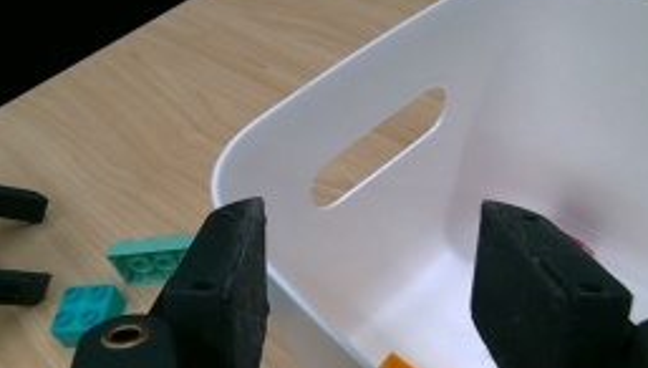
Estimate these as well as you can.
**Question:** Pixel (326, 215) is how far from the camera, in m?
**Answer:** Looks like 0.239 m.

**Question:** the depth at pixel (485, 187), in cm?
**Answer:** Approximately 30.9 cm.

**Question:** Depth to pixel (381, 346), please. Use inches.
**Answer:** About 11.0 in from the camera.

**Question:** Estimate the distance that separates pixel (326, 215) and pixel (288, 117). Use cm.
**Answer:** Around 5.5 cm, point to point.

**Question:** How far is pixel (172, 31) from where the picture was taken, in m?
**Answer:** The depth is 0.569 m.

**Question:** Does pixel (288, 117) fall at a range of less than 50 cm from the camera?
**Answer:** yes

